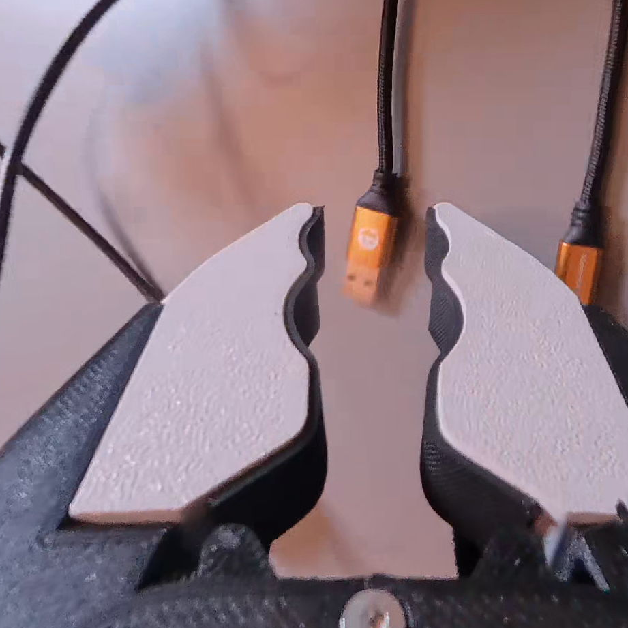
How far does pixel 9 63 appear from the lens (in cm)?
21.9

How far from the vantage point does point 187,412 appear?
0.261ft

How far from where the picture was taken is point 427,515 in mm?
189

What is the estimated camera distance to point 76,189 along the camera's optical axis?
0.219 m

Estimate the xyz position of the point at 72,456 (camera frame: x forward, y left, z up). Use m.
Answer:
(0.075, 0.029, -0.017)

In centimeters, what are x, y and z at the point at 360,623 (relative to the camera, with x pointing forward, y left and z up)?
(5.5, -0.5, -2.8)

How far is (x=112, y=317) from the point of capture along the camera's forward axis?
22.6 cm

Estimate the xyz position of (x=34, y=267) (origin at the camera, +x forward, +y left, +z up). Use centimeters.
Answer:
(23.6, 11.1, 2.1)

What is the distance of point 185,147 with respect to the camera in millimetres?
195

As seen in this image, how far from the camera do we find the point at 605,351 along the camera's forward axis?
82 millimetres

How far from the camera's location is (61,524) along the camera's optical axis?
0.225 ft

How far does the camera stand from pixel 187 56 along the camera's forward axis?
0.611 feet
